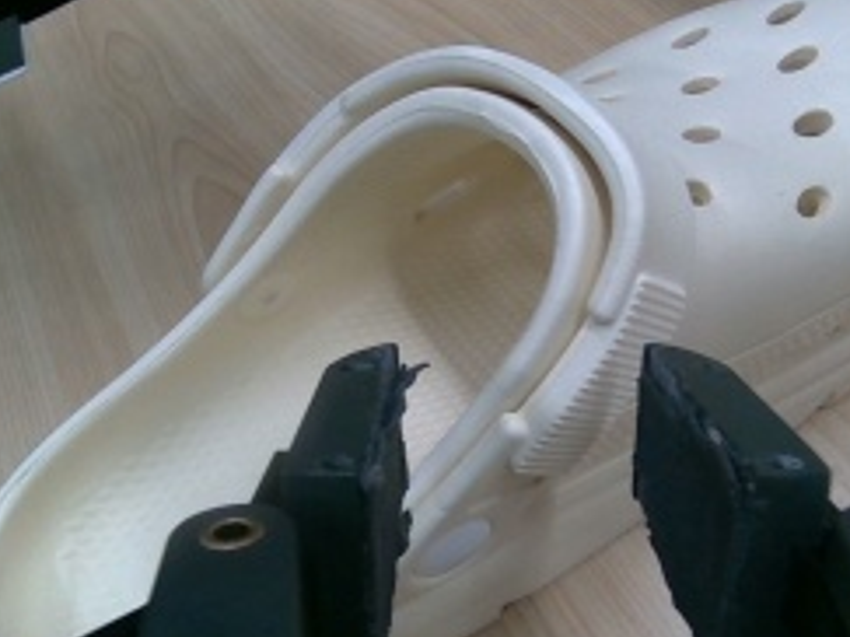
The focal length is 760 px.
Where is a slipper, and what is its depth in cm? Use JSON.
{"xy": [722, 194], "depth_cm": 14.8}
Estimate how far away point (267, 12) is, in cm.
33.4
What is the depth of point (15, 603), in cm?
16.3
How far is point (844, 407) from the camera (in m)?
0.19
